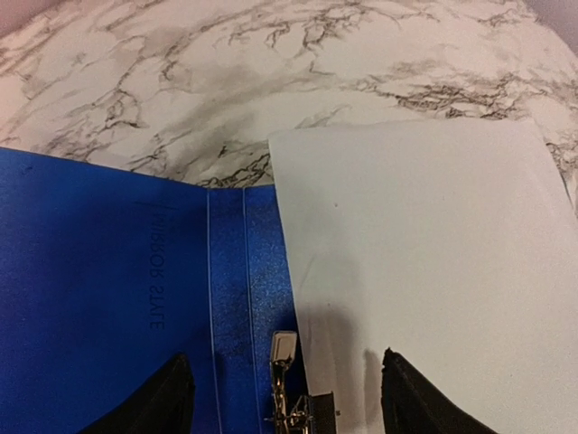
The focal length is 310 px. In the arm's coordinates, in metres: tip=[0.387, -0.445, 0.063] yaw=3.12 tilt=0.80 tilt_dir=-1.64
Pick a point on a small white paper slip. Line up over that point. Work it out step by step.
Small white paper slip: at (430, 231)
Going straight down, the gripper lands at: (284, 362)
Error right in the picture ≈ 0.081 m
Error up in the picture ≈ 0.063 m
Picture right, in the arm's axes = (cos(yaw), sin(yaw)) = (cos(3.12), sin(3.12)) = (-1.000, 0.022)
Picture up, in the arm's axes = (-sin(yaw), cos(yaw)) = (-0.022, -1.000)
Move = error right × picture right + error up × picture up = 0.081 × (-1.000, 0.022) + 0.063 × (-0.022, -1.000) = (-0.082, -0.061) m
Goal = tip + move = (0.387, -0.445) + (-0.082, -0.061) = (0.305, -0.506) m
Distance to move = √((-0.082)² + (-0.061)²) = 0.102 m
Lined up already (within 0.02 m)? 0.102 ≥ 0.02, so no
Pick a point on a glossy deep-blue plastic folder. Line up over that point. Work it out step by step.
Glossy deep-blue plastic folder: at (129, 270)
Going straight down, the gripper lands at: (284, 362)
Error right in the picture ≈ -0.067 m
Error up in the picture ≈ 0.035 m
Picture right, in the arm's axes = (cos(yaw), sin(yaw)) = (cos(3.12), sin(3.12)) = (-1.000, 0.022)
Picture up, in the arm's axes = (-sin(yaw), cos(yaw)) = (-0.022, -1.000)
Move = error right × picture right + error up × picture up = -0.067 × (-1.000, 0.022) + 0.035 × (-0.022, -1.000) = (0.066, -0.036) m
Goal = tip + move = (0.387, -0.445) + (0.066, -0.036) = (0.453, -0.481) m
Distance to move = √(0.066² + (-0.036)²) = 0.075 m
Lined up already (within 0.02 m)? 0.075 ≥ 0.02, so no
